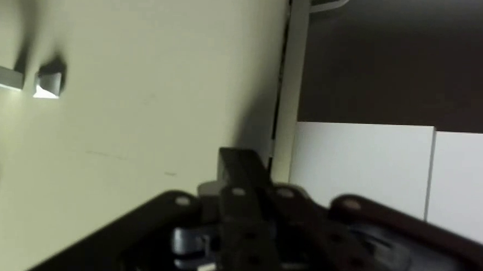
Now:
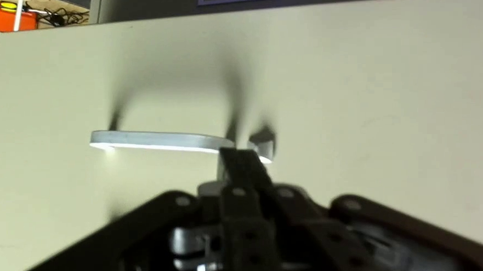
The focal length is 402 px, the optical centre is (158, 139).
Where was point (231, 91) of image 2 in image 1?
[24, 12]
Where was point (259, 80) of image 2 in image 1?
[55, 1]
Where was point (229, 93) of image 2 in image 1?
[22, 14]
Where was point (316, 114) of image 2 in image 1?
[109, 45]
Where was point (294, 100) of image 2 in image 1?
[89, 27]
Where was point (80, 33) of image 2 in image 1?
out of view
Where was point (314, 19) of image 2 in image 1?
out of view
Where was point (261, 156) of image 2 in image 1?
[48, 90]
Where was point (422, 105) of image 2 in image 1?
[213, 42]
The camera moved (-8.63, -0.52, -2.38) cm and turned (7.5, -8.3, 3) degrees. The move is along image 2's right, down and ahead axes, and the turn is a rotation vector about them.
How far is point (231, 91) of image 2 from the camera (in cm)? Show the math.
Match in image 1: (24, 12)
Lens distortion: small
Without the rotation = (24, 12) rotated by (-7.5, 8.3, -3) degrees = (85, 77)
Shift in x = 85 - 231 = -146 px
Pixels from centre = 85 - 158 = -73 px
Depth = (focal length × move right - pixels from centre × move ahead) / shift = (402 × (-8.63) - (-73) × (-2.38)) / (-146) = (-3469.26 - 173.74) / (-146) = -3643 / (-146) = 25.0 cm
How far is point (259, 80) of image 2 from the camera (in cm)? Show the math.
Match in image 1: (55, 1)
Lens distortion: small
Without the rotation = (55, 1) rotated by (-7.5, 8.3, -3) degrees = (112, 64)
Shift in x = 112 - 259 = -147 px
Pixels from centre = 112 - 158 = -46 px
Depth = (focal length × move right - pixels from centre × move ahead) / shift = (402 × (-8.63) - (-46) × (-2.38)) / (-147) = (-3469.26 - 109.48) / (-147) = -3578.74 / (-147) = 24.3 cm
